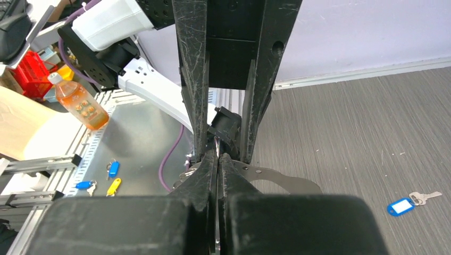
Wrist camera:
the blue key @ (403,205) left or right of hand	right
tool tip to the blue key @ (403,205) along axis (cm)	7.8
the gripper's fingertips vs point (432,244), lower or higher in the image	higher
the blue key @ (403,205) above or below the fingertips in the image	below
